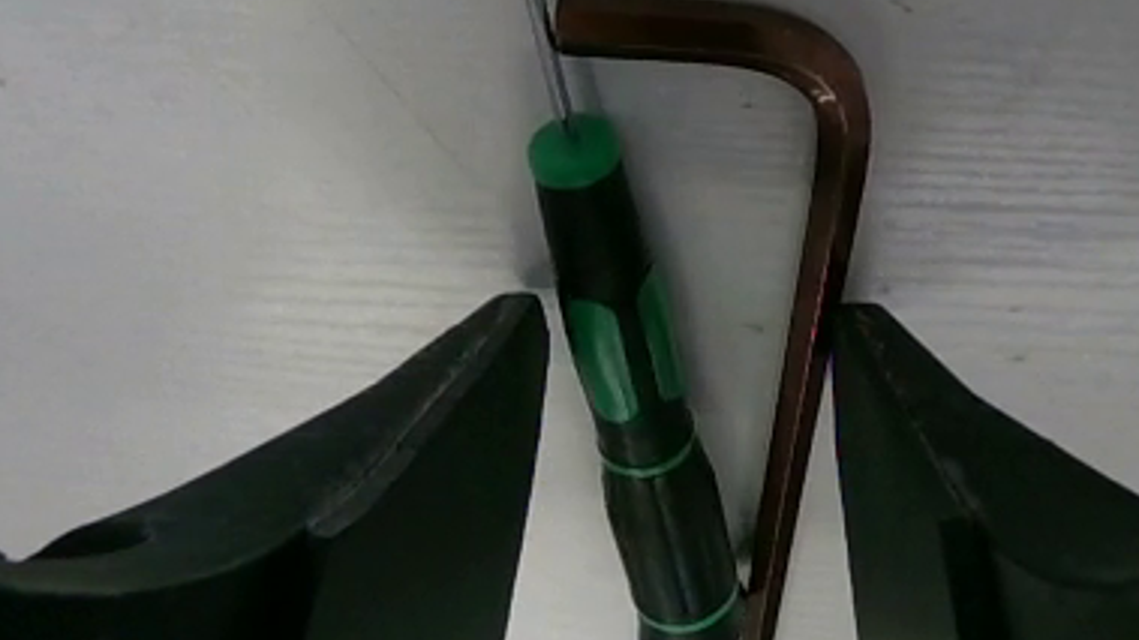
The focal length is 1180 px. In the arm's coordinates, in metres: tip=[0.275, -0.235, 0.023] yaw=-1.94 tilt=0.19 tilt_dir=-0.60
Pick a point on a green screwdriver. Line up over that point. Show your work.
Green screwdriver: pixel (617, 410)
Where the gripper would land: (684, 320)
Gap right in the picture ≈ -0.009 m
Gap up in the picture ≈ -0.009 m
Picture right, in the arm's axes = (cos(yaw), sin(yaw)) = (cos(-1.94), sin(-1.94)) = (-0.361, -0.933)
Picture up, in the arm's axes = (-sin(yaw), cos(yaw)) = (0.933, -0.361)
Move = gap right × picture right + gap up × picture up = -0.009 × (-0.361, -0.933) + (-0.009) × (0.933, -0.361) = (-0.005, 0.012) m
New position = tip + move = (0.275, -0.235) + (-0.005, 0.012) = (0.270, -0.223) m
Distance to move = √((-0.005)² + 0.012²) = 0.013 m
Lined up before moving (within 0.02 m)? 0.013 < 0.02, so yes
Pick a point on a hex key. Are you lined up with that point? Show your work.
Hex key: pixel (821, 259)
Where the gripper would land: (684, 320)
Gap right in the picture ≈ 0.017 m
Gap up in the picture ≈ 0.010 m
Picture right, in the arm's axes = (cos(yaw), sin(yaw)) = (cos(-1.94), sin(-1.94)) = (-0.361, -0.933)
Picture up, in the arm's axes = (-sin(yaw), cos(yaw)) = (0.933, -0.361)
Move = gap right × picture right + gap up × picture up = 0.017 × (-0.361, -0.933) + 0.010 × (0.933, -0.361) = (0.003, -0.019) m
New position = tip + move = (0.275, -0.235) + (0.003, -0.019) = (0.278, -0.254) m
Distance to move = √(0.003² + (-0.019)²) = 0.019 m
Lined up (within 0.02 m)? 0.019 < 0.02, so yes
